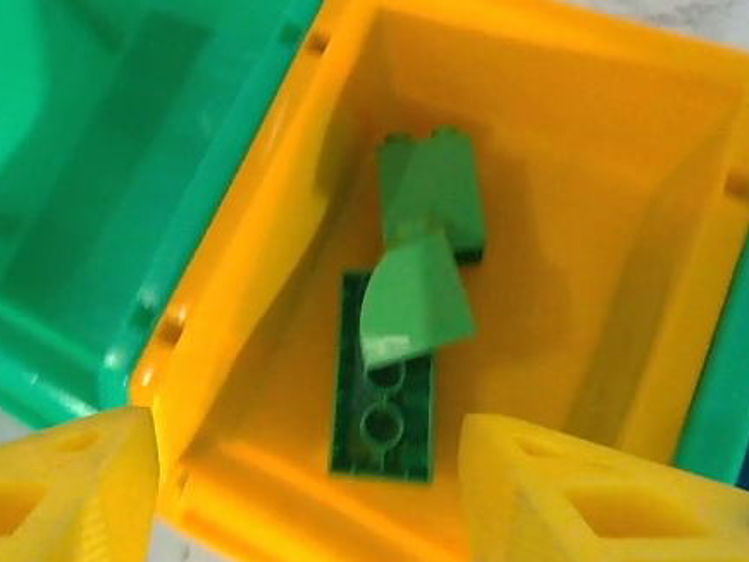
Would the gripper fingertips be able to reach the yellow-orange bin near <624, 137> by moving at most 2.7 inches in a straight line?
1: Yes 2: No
2
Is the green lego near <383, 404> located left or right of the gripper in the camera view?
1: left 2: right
2
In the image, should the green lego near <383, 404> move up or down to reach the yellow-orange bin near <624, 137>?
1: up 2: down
1
